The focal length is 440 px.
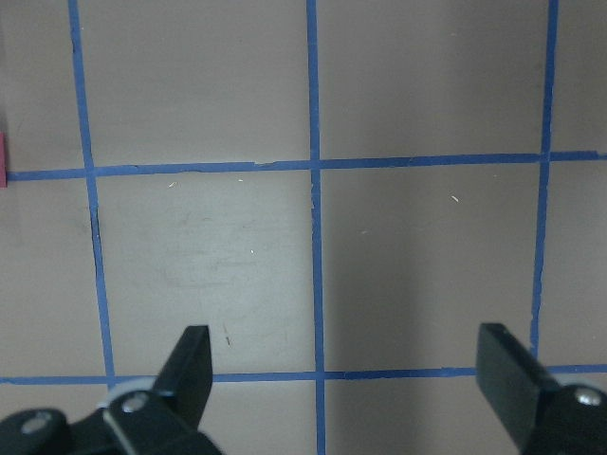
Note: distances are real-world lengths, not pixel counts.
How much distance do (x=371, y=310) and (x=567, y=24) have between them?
0.363 m

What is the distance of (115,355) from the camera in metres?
0.495

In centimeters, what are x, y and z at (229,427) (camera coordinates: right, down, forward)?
(-8.7, 22.6, 50.1)

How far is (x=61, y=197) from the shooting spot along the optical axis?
1.564 ft

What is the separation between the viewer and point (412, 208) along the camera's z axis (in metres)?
0.472

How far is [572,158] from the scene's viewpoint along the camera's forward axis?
46.5 cm

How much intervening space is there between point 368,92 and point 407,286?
21.2cm

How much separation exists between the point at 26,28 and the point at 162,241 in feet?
0.863

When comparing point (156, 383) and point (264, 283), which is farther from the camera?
point (264, 283)

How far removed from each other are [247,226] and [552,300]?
34.3 centimetres

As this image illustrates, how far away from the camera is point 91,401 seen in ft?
1.644

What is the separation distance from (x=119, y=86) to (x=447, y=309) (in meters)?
0.425

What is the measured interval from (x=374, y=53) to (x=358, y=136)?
0.282ft

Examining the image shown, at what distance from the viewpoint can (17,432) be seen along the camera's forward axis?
0.088 m

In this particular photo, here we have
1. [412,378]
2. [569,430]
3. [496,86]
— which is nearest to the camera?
[569,430]

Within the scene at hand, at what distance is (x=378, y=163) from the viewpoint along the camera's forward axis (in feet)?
1.535

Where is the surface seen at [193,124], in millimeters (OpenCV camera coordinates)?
(-120, -111, 466)

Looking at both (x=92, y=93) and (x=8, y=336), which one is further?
(x=8, y=336)

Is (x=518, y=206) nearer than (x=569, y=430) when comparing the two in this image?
No

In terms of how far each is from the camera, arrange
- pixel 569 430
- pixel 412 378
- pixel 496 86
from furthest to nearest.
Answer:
pixel 412 378 > pixel 496 86 > pixel 569 430

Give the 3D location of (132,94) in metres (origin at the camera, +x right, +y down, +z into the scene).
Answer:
(-0.183, -0.143, 0.464)

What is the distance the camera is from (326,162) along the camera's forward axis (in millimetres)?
469

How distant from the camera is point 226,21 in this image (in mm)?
455
